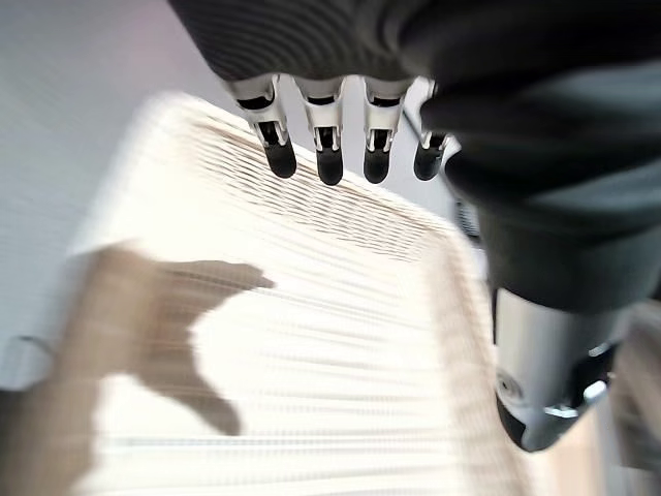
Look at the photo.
**Which would the camera see as farther away: the surface at (422, 402) or the surface at (89, 247)?
[A] the surface at (422, 402) [B] the surface at (89, 247)**
[A]

**is the surface at (618, 289) closer than 50 mm to the camera
[A] Yes [B] No**
[B]

**For this image, is the surface at (73, 335) less than 100 mm away from the camera?
[A] Yes [B] No**
[B]

**Estimate the distance between the camera and the surface at (288, 477).
[A] 739 mm [B] 232 mm [C] 414 mm [D] 1320 mm**
[B]

**Am I right that the surface at (88, 478) is closer to the camera than the surface at (130, 339), or not?
[A] Yes [B] No**
[A]

**how far apart the surface at (288, 477) and the surface at (89, 247)
[A] 198 mm [B] 51 mm [C] 126 mm [D] 81 mm**
[A]

**Estimate, in the real 3D scene, the distance from the surface at (88, 478) to the surface at (73, 335).
[A] 76 mm [B] 52 mm [C] 112 mm**
[A]

